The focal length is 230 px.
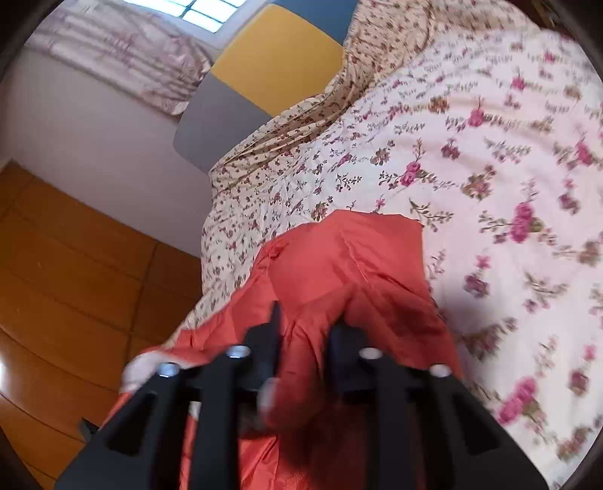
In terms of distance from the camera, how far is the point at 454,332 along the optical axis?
0.126m

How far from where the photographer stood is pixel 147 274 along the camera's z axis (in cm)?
137.9

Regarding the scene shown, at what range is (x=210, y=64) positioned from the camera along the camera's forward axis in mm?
693

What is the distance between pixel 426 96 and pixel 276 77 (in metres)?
0.653

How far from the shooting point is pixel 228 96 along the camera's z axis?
27.41 inches

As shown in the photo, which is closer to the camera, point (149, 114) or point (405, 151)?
point (405, 151)

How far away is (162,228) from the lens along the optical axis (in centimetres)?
154.1

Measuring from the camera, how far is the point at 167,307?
1.364 m

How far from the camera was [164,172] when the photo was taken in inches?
46.81

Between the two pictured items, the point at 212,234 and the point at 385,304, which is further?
the point at 212,234

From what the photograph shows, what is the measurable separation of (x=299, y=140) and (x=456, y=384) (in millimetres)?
838

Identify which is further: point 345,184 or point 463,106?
point 345,184

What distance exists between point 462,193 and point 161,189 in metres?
1.585

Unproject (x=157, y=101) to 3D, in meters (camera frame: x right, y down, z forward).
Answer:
(-0.671, -0.711, 0.754)

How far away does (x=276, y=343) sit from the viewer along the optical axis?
0.287 feet

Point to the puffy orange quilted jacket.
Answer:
[339, 271]

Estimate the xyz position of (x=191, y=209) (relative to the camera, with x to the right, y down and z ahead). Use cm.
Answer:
(-75.6, -29.7, 145.4)

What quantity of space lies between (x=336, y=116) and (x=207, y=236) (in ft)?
2.007
